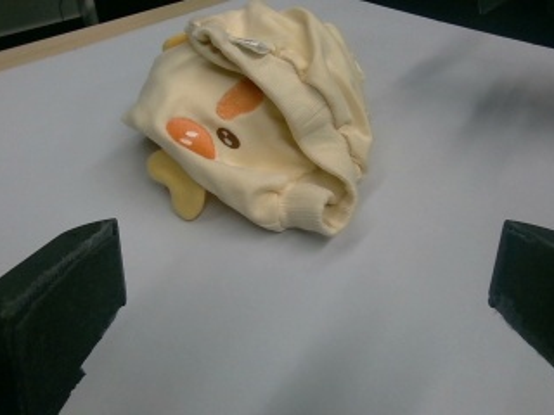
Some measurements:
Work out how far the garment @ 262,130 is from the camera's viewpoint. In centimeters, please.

22.6 cm.

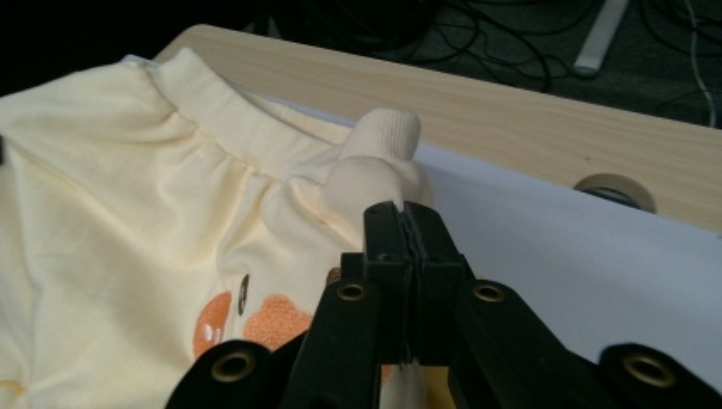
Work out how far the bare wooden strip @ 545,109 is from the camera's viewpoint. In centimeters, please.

29.7 cm.

